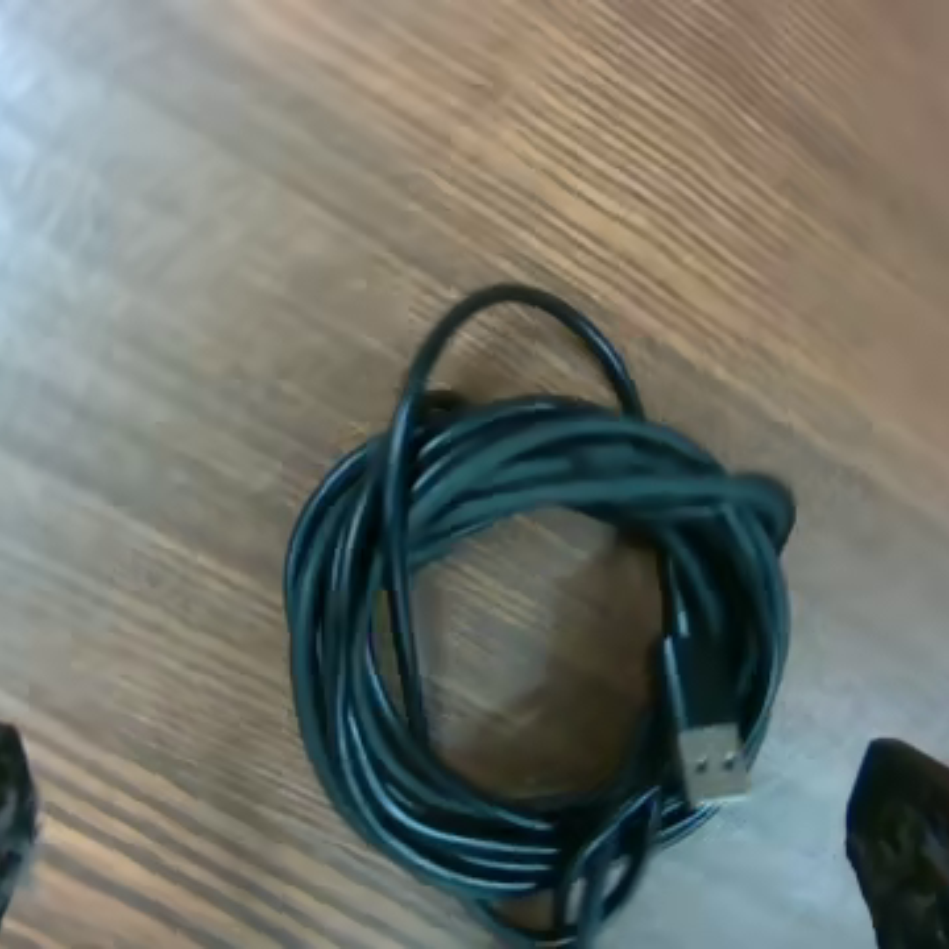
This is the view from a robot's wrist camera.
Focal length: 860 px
Operator: what's the forward distance to the USB plug seen at (x=715, y=755) from the fingertips along the gripper's pointing direction
Robot: 44 millimetres
Operator: Find the left/right offset of the USB plug seen at (x=715, y=755) relative to the tips of the gripper.
Robot: 48 millimetres to the right
